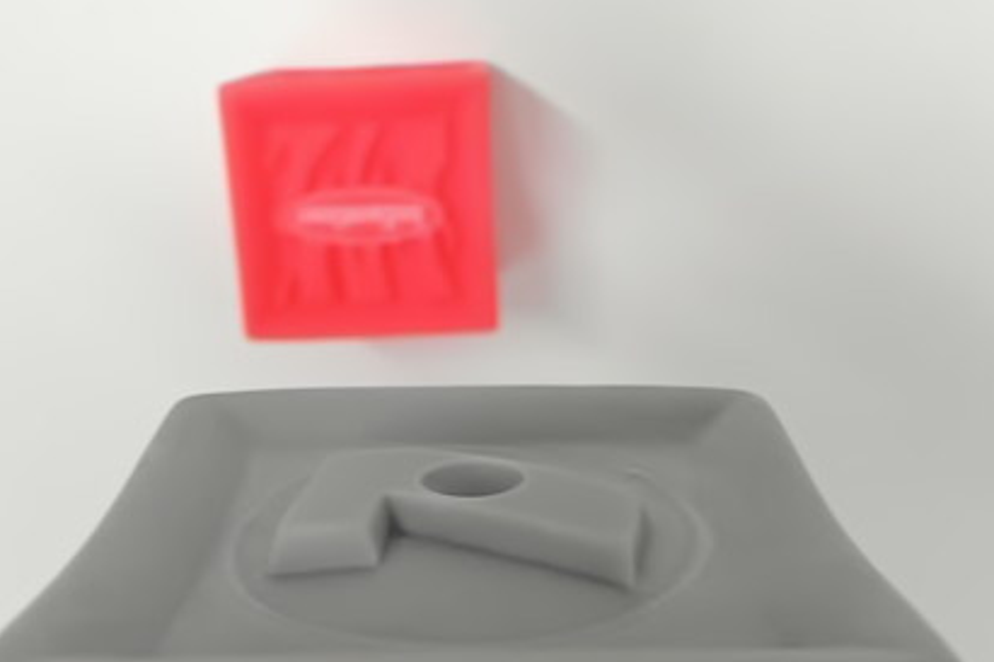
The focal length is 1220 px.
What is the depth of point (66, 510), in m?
0.326
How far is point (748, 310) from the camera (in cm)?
31.2
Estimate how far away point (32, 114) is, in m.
0.298
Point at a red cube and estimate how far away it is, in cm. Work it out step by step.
Pixel: (361, 165)
Endpoints: (354, 67), (366, 335)
Apparent size = √((366 − 354)² + (335 − 67)²) = 268 px
Real size ≈ 5.5 cm
Depth = focal length × real size / apparent size = 1220 × 5.5 / 268 = 25.0 cm
